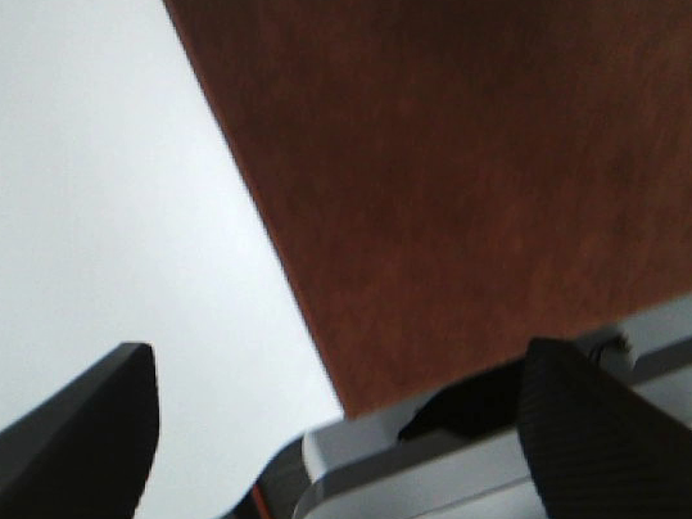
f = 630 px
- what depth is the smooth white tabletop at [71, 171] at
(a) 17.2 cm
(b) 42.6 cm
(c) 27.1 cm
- (c) 27.1 cm
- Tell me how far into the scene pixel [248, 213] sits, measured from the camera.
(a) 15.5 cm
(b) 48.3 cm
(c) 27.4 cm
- (c) 27.4 cm
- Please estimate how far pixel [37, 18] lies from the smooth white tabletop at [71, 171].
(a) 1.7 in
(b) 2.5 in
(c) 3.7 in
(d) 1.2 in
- (b) 2.5 in
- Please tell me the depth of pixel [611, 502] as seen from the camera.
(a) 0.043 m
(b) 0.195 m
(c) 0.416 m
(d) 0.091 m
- (d) 0.091 m
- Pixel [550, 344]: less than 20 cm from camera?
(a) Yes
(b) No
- (a) Yes
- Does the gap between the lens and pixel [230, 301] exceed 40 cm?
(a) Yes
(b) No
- (b) No
